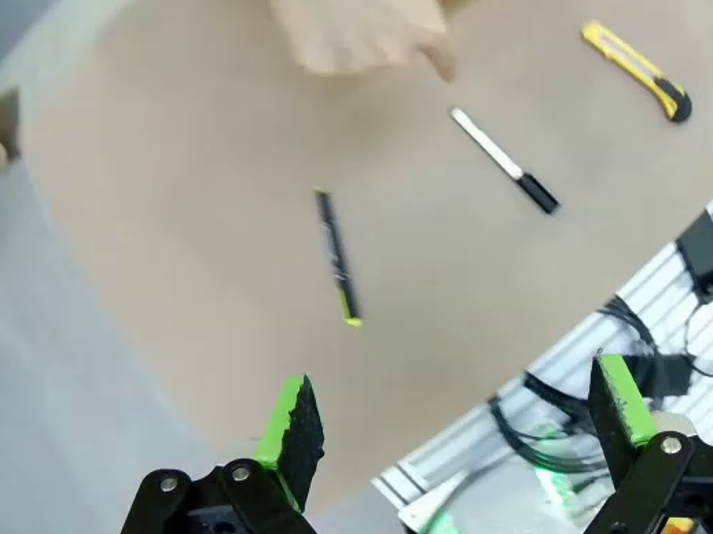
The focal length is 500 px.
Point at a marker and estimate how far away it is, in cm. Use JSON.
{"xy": [526, 181], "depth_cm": 46.2}
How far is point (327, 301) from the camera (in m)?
0.47
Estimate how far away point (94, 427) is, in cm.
131.9
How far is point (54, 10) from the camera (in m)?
1.35
